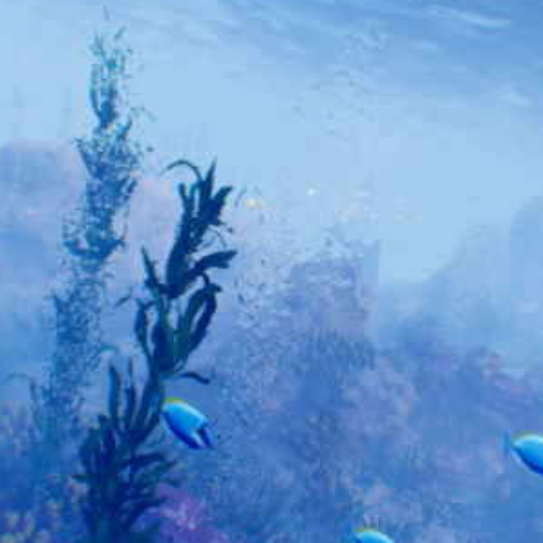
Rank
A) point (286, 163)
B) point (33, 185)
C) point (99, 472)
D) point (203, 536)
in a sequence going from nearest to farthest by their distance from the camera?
1. point (99, 472)
2. point (203, 536)
3. point (33, 185)
4. point (286, 163)

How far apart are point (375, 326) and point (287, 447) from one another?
1201cm

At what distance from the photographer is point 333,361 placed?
13.0 metres

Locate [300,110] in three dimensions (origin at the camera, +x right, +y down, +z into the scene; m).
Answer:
(3.22, -16.22, 57.68)

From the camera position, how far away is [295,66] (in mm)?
35101

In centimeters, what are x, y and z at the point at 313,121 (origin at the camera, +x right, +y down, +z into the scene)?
(440, -1478, 5633)

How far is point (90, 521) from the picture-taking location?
5588 mm

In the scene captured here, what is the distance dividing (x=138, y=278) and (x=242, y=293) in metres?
3.29

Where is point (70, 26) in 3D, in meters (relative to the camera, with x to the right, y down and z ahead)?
(-14.01, -17.56, 42.55)

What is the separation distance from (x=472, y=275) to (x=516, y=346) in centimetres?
444

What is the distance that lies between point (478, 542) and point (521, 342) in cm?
1261

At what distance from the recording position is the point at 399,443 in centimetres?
1276

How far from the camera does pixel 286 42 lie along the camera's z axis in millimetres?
29311

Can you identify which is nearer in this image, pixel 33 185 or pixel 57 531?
pixel 57 531

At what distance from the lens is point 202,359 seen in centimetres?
1344

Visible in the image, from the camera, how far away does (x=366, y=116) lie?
49051 millimetres

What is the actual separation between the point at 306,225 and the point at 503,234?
2608 centimetres

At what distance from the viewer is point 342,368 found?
12.7 m

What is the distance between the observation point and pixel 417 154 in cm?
7299

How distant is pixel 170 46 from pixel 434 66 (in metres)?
20.6

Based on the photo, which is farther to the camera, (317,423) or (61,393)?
(317,423)

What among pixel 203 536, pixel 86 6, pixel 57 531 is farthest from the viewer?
pixel 86 6

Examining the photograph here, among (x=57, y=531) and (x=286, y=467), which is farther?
(x=286, y=467)
